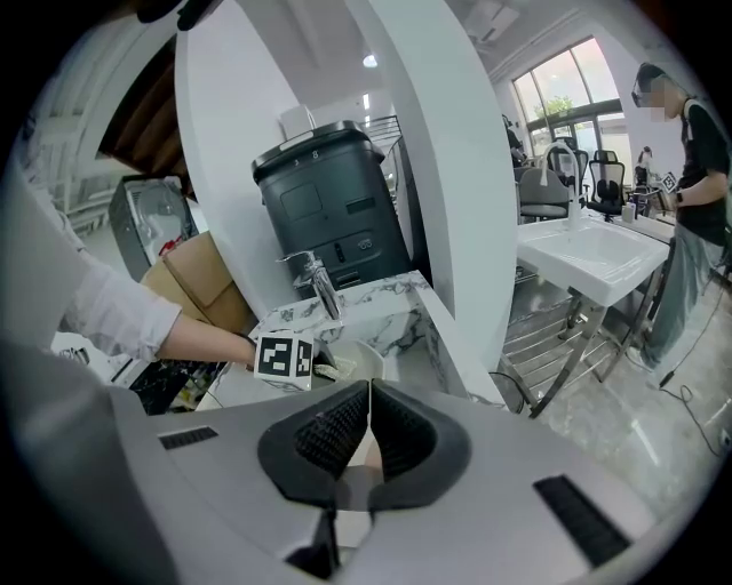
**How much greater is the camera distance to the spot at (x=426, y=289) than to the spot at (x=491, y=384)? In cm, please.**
20.3 centimetres

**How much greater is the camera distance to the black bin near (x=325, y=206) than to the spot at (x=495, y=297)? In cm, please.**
17.9 centimetres

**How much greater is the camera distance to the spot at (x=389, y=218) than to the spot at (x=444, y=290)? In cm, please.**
16.1 centimetres

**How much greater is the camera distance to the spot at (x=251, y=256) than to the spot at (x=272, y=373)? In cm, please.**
54.5 centimetres

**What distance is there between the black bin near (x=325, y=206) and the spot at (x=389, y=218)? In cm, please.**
27.8 centimetres

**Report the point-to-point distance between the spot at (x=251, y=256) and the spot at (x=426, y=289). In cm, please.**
82.7 centimetres

